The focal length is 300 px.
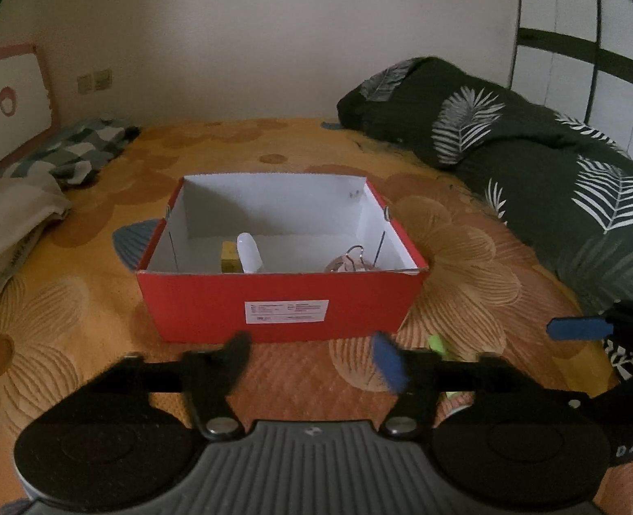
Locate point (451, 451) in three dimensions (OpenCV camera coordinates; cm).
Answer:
(2.7, 3.9, 4.8)

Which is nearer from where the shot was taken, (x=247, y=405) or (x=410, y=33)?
(x=247, y=405)

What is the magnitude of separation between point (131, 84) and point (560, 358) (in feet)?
4.917

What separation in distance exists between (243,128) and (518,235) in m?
0.918

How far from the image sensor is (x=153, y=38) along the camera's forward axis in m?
0.829

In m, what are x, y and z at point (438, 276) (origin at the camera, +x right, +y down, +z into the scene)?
(0.182, 0.028, 0.431)

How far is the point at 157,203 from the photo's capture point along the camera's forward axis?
1.755 ft

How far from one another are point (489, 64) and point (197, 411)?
5.789ft

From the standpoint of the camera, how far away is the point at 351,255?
460mm

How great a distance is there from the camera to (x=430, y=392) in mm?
73

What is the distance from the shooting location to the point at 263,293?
27.0cm

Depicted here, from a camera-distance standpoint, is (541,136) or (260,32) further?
(260,32)

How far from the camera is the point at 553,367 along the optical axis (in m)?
0.291

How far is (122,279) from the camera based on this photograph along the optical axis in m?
0.371

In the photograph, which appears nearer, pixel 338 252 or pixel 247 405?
pixel 247 405

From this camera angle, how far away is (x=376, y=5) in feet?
3.046

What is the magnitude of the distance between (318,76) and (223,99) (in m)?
0.398
